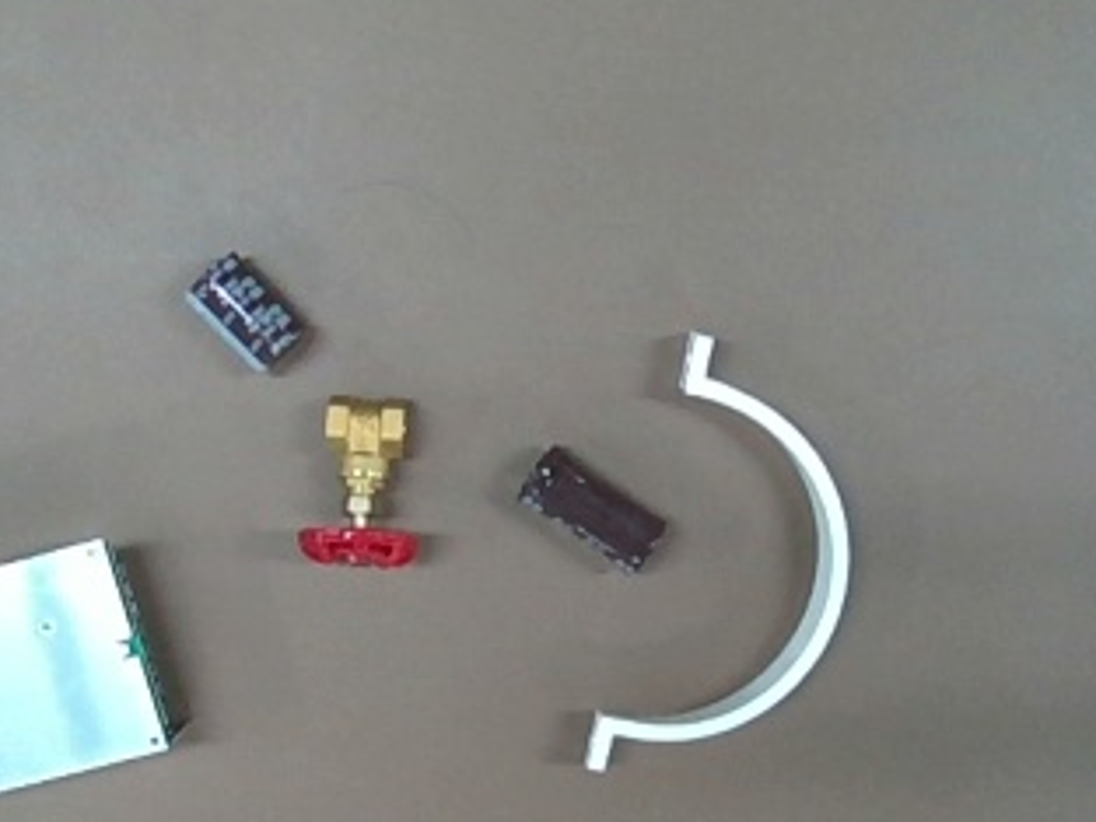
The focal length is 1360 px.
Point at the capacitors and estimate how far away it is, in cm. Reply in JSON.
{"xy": [246, 309], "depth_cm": 58.2}
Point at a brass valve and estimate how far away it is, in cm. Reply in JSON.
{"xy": [362, 466], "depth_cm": 58.9}
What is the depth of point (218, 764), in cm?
64.2
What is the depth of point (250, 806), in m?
0.645
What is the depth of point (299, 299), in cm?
60.4
